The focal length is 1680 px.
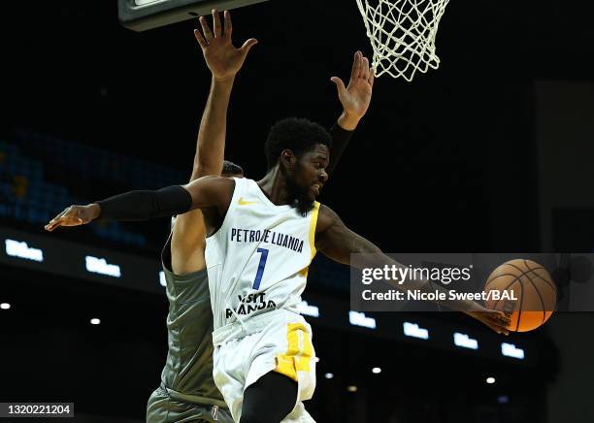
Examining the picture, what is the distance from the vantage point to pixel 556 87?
2588cm

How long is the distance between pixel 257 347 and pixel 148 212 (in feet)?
1.80

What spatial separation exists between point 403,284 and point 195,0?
79.5 inches

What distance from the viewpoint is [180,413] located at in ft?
20.9

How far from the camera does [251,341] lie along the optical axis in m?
5.16

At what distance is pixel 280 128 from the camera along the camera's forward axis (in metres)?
5.65

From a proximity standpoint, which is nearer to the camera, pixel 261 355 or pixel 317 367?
pixel 261 355

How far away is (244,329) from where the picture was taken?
17.1ft

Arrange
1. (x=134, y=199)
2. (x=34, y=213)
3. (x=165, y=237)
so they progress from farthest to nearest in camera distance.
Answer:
(x=165, y=237) > (x=34, y=213) > (x=134, y=199)

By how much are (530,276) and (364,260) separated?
4.36m

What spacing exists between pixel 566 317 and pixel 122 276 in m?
9.08

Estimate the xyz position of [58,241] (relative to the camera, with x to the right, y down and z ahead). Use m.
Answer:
(-2.53, 0.31, 17.84)

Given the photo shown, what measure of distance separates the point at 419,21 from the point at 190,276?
3.51 m

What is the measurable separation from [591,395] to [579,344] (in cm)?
81

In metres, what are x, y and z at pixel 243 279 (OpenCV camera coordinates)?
(-0.17, 0.21, 5.26)

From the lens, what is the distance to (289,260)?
211 inches

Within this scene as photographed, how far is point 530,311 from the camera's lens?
833 cm

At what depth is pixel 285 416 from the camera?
5015mm

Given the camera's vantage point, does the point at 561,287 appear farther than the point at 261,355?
Yes

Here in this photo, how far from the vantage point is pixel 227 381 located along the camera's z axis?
17.0ft

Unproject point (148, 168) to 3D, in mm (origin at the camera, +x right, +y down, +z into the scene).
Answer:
(-2006, -585, 22807)

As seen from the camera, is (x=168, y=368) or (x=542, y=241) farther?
(x=542, y=241)

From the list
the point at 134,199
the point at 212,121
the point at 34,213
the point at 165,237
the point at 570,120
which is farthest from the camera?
the point at 570,120
